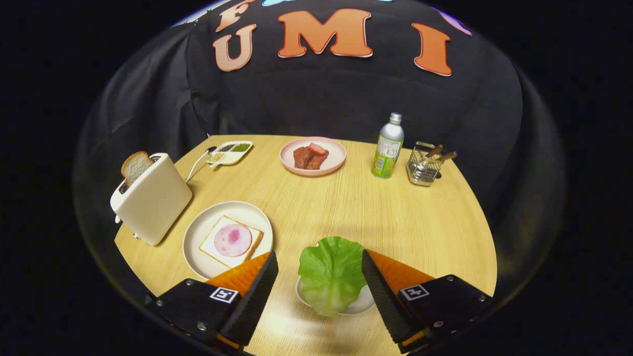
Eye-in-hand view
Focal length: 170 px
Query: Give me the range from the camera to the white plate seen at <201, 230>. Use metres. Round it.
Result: Roughly 0.29 metres
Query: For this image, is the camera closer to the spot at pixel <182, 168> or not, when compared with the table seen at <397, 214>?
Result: No
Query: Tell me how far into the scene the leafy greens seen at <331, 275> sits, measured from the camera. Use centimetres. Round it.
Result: Roughly 16 centimetres
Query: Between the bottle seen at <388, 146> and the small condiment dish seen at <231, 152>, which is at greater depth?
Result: The small condiment dish
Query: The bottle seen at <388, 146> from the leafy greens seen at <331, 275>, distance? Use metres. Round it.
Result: Roughly 0.32 metres
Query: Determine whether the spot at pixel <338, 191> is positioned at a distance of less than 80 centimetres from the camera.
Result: Yes
